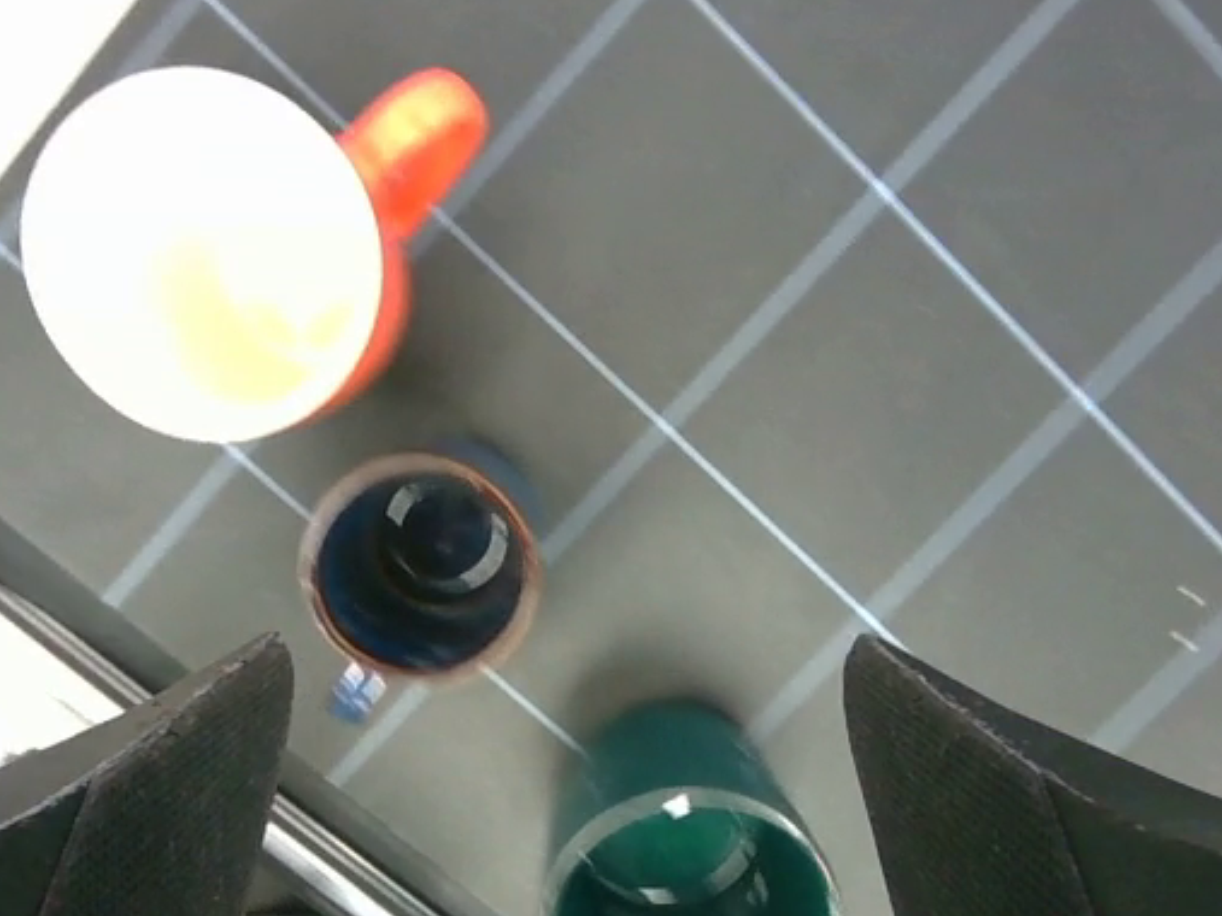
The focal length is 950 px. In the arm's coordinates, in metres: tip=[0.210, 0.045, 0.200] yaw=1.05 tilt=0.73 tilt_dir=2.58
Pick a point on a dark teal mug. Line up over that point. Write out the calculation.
Dark teal mug: pixel (690, 895)
Going straight down, the gripper lands at: (552, 522)
Gap right in the picture ≈ 0.051 m
Gap up in the picture ≈ -0.137 m
Picture right, in the arm's axes = (cos(yaw), sin(yaw)) = (cos(1.05), sin(1.05)) = (0.498, 0.867)
Picture up, in the arm's axes = (-sin(yaw), cos(yaw)) = (-0.867, 0.498)
Move = gap right × picture right + gap up × picture up = 0.051 × (0.498, 0.867) + (-0.137) × (-0.867, 0.498) = (0.144, -0.024) m
Target = tip + move = (0.210, 0.045) + (0.144, -0.024) = (0.354, 0.021) m
Distance to move = √(0.144² + (-0.024)²) = 0.146 m
Lined up before moving (within 0.02 m)? 0.146 ≥ 0.02, so no
